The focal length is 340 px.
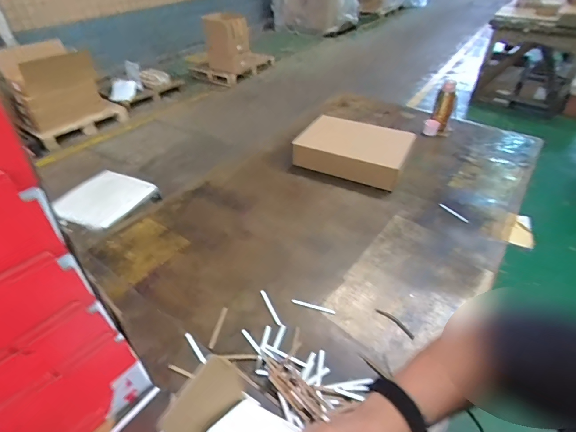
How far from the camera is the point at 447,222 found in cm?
92.4

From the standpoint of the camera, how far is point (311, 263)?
0.825 meters

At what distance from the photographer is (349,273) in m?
0.790

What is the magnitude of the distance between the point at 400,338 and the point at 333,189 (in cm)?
46.6

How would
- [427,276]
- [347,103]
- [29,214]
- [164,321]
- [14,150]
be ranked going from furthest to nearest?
[347,103], [427,276], [164,321], [29,214], [14,150]

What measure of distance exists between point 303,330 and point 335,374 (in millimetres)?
105

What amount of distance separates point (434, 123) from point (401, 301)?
79.4 centimetres

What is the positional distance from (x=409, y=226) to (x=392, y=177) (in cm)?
16.8

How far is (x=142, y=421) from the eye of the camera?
56.7cm

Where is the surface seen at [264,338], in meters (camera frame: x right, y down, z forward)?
(-0.047, 0.244, 0.668)

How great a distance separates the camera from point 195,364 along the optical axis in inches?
24.87

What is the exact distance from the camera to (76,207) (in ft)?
4.358

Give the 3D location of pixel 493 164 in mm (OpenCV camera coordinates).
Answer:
(691, -172, 1133)

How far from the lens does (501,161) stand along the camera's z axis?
3.763ft

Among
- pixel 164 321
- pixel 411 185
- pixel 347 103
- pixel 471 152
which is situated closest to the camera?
pixel 164 321

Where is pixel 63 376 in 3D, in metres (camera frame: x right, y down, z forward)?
(-0.296, 0.212, 0.445)

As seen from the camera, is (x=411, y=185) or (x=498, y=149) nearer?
(x=411, y=185)

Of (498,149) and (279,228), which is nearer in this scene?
(279,228)

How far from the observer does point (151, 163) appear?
2.407m

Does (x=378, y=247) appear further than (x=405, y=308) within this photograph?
Yes

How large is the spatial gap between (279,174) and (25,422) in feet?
2.800

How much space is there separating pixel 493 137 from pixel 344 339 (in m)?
1.041

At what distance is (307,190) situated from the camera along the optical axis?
39.50 inches
